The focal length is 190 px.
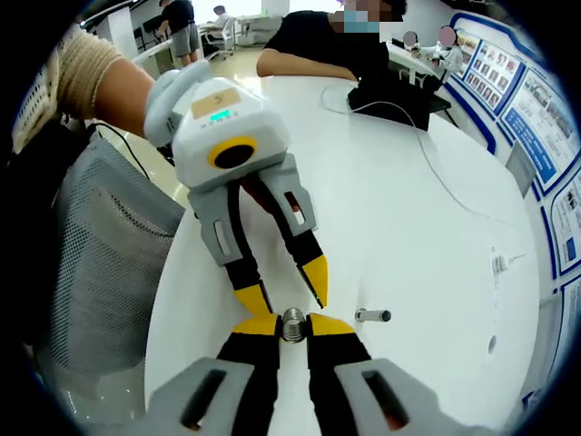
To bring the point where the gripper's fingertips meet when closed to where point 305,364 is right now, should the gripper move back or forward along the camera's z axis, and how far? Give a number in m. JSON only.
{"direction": "forward", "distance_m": 0.042}

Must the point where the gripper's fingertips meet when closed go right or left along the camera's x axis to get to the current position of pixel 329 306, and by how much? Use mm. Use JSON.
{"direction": "right", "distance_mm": 35}

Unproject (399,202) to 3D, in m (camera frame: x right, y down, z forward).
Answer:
(0.164, -0.035, 0.265)

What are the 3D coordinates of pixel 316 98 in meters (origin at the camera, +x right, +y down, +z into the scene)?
(0.052, -0.294, 0.377)

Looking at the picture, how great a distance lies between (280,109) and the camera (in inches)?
13.55

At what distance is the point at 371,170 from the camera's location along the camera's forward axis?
0.287m

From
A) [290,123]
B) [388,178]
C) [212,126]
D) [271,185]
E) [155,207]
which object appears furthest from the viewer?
[290,123]

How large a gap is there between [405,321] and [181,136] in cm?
28.2

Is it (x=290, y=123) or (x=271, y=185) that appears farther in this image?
(x=290, y=123)

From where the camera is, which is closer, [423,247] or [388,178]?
[423,247]

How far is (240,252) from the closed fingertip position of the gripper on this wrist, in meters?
0.061

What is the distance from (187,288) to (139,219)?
5.11 inches

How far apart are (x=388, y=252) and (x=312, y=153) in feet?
0.617

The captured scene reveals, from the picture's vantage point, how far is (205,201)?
0.134 m

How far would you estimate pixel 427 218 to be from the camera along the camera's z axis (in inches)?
10.15

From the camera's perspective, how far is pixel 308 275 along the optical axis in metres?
0.145

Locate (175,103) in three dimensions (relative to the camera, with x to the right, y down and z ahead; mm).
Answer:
(-64, -66, 74)

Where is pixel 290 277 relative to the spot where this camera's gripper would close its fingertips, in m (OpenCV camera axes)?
(-0.009, -0.002, 0.084)

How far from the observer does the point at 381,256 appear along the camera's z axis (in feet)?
0.743

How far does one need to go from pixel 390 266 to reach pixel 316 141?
231 mm

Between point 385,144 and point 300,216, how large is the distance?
0.287m

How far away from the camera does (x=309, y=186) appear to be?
0.860 feet

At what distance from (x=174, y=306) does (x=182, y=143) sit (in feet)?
0.642

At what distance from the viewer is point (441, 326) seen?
186 mm

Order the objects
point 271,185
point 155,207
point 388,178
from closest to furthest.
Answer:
1. point 271,185
2. point 155,207
3. point 388,178

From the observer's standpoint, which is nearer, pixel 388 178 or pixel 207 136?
pixel 207 136

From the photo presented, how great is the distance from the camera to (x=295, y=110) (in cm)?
34.5
